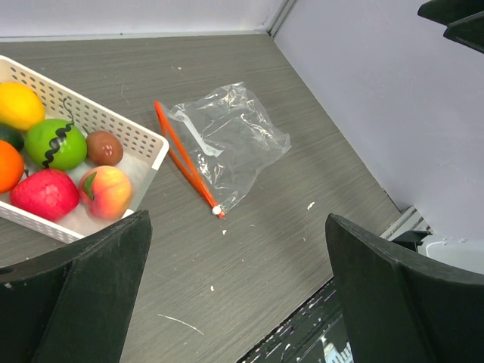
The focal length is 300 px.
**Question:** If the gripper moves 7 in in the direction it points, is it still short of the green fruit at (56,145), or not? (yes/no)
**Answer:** Yes

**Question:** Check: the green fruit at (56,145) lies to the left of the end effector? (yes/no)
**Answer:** Yes

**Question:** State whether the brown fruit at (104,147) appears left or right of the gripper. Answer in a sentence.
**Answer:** The brown fruit at (104,147) is positioned to the gripper's left.

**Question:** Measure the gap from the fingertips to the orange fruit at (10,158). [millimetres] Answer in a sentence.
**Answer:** The orange fruit at (10,158) lies roughly 390 mm from the fingertips.

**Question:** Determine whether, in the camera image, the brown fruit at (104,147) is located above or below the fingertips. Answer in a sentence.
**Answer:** In the camera image, the brown fruit at (104,147) is above the fingertips.

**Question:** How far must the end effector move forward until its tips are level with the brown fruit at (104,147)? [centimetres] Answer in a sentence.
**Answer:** Counting only the direction the gripper points, the brown fruit at (104,147) is ahead of the jaw tips by 26.7 cm.

